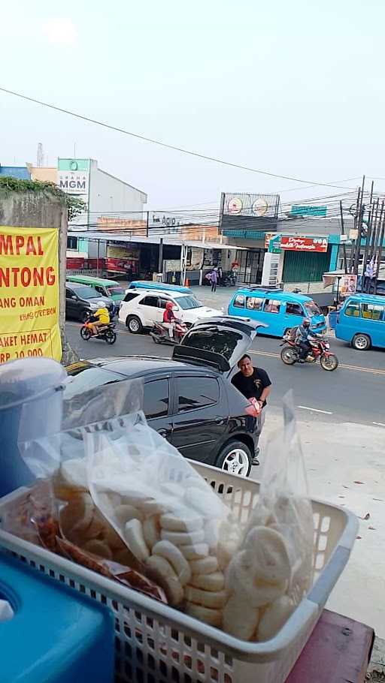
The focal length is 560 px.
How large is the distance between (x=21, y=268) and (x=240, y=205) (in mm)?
31560

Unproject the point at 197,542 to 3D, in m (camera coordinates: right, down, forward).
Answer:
(0.01, 0.48, 1.33)

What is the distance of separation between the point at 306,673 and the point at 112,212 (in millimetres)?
44469

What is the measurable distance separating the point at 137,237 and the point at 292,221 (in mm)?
9522

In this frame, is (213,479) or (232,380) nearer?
(213,479)

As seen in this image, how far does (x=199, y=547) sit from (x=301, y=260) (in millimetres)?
34987

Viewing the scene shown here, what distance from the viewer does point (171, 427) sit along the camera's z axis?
17.9ft

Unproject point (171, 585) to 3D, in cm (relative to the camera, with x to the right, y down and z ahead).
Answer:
(-5, 56, 129)

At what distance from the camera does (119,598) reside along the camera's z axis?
1259 millimetres

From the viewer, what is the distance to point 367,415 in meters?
10.9

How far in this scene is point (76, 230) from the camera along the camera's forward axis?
37656 millimetres

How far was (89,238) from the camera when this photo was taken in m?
34.6

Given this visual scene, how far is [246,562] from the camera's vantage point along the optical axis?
4.00ft

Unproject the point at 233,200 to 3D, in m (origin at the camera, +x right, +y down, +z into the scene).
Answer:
(2.65, -9.16, 36.31)

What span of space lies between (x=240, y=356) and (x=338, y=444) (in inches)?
106

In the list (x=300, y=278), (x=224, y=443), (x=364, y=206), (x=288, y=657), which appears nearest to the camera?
(x=288, y=657)

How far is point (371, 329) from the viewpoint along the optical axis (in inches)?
716

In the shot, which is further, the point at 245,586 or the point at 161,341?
the point at 161,341

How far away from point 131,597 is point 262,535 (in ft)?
1.05

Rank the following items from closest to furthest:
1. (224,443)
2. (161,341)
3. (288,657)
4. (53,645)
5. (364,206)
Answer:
(53,645), (288,657), (224,443), (161,341), (364,206)

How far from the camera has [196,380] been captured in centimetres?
589

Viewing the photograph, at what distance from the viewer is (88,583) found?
4.26 ft
